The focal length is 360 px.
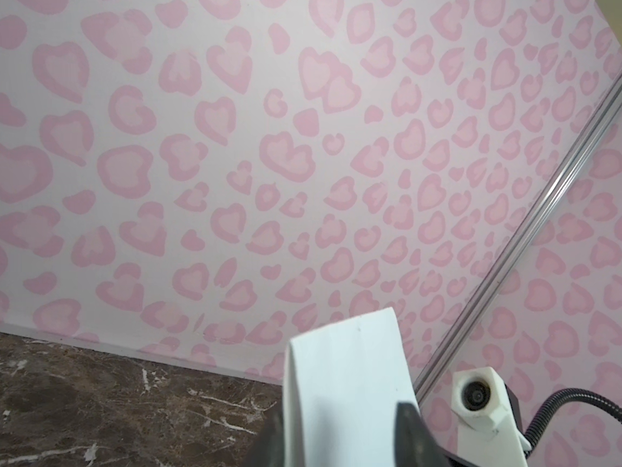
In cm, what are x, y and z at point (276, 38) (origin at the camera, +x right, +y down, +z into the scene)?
(-4.8, -26.6, 52.3)

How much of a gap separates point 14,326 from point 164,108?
33.8 cm

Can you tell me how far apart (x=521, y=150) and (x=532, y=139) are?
0.115 ft

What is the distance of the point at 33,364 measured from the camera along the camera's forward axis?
501 mm

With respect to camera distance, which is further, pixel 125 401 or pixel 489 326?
pixel 489 326

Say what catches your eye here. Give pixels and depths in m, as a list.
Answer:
- sheet (347, 396): 0.109 m

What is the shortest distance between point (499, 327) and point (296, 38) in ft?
2.432

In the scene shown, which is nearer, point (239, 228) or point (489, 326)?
point (239, 228)

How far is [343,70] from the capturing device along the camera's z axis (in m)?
0.573

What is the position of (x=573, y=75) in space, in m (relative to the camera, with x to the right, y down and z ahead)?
(0.578, -0.326, 0.736)

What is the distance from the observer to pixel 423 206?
73.4cm

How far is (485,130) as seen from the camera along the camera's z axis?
0.714m

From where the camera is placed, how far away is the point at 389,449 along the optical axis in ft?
0.370

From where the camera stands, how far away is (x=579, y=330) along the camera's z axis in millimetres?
709

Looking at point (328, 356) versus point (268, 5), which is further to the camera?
point (268, 5)

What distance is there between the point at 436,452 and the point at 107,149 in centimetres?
54.2

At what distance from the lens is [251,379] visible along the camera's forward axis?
69.9 cm

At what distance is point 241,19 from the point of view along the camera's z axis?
49.8 centimetres
